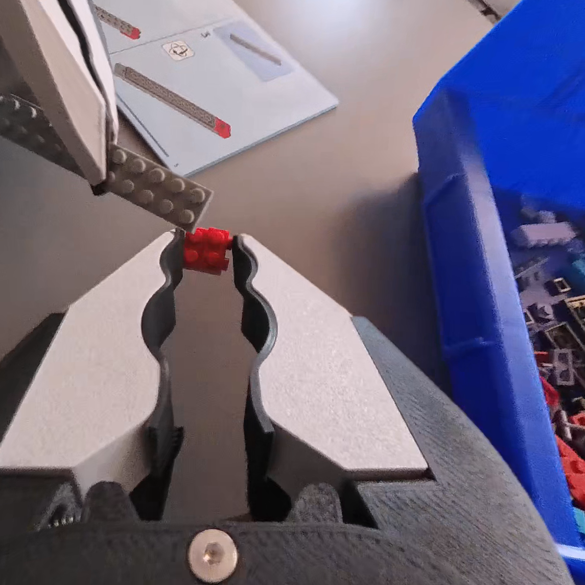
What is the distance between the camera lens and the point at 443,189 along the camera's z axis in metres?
0.199

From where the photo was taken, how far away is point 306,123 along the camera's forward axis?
25.2cm

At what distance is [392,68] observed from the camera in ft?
0.998

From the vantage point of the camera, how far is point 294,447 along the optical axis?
7.1 centimetres

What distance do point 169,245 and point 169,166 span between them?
0.104 m

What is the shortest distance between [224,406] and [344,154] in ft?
0.540

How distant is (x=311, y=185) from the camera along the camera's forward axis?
232 millimetres

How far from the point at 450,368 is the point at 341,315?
3.53 inches

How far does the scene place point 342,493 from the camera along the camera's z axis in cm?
6.8

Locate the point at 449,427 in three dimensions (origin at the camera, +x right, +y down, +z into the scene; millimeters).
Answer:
(26, 23, 80)

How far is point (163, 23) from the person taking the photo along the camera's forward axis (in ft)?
0.811

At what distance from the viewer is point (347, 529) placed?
0.058m

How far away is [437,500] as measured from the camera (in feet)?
0.222

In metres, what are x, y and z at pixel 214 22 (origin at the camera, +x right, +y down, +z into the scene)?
(-0.054, -0.183, 0.264)

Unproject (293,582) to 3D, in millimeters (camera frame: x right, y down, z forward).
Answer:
(-1, 34, 51)
